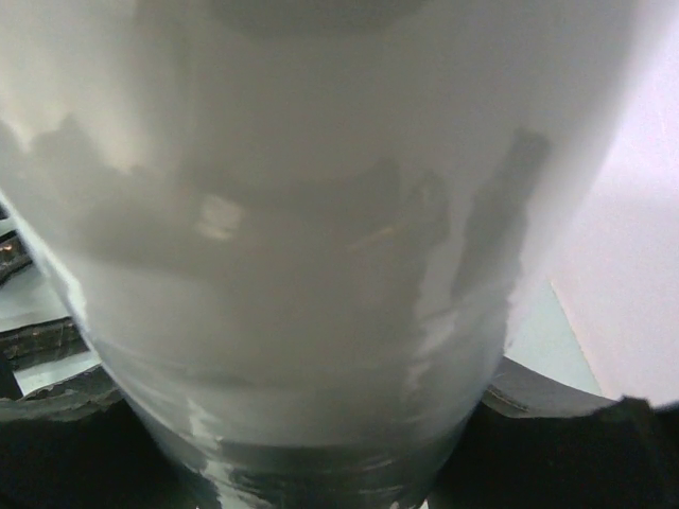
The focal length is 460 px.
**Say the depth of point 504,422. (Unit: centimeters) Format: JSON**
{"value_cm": 7.1}

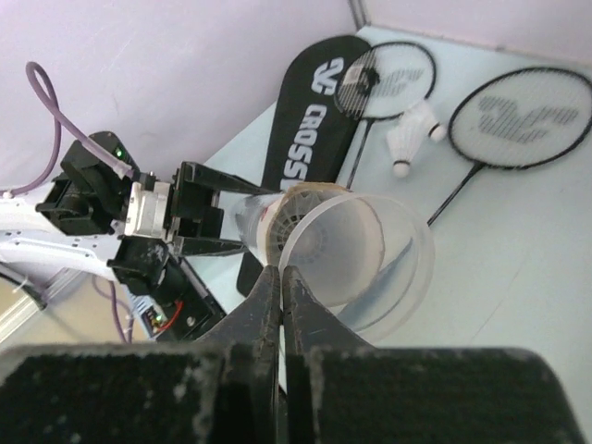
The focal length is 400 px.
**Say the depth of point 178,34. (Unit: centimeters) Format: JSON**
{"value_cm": 80.0}

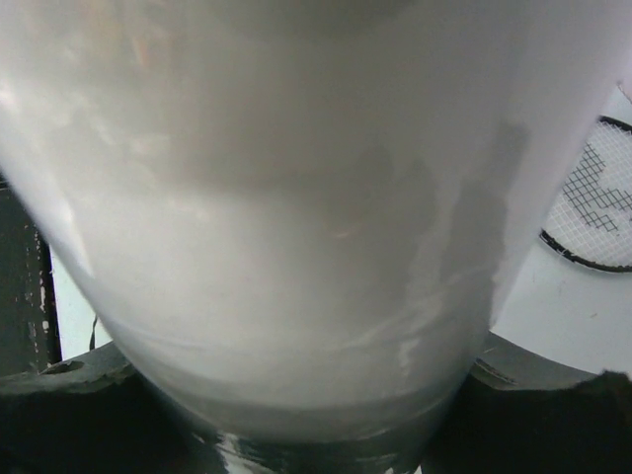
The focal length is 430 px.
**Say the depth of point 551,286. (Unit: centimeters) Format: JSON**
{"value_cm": 41.7}

